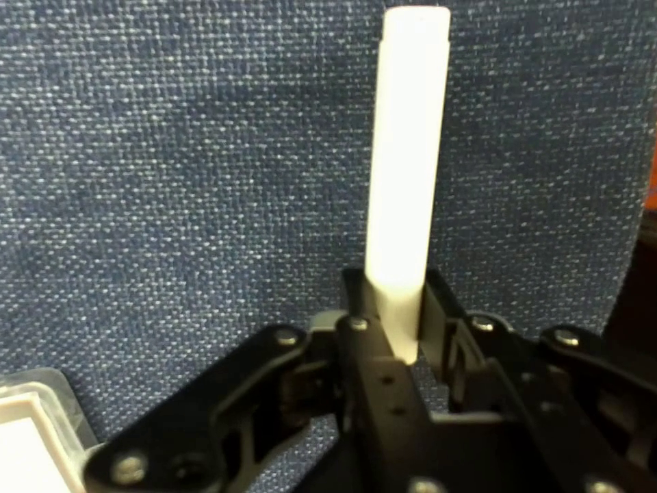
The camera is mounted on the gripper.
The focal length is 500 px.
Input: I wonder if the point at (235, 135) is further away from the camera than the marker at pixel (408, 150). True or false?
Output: True
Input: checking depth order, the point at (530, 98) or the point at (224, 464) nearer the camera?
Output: The point at (224, 464)
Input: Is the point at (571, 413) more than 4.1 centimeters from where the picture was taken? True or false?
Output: True
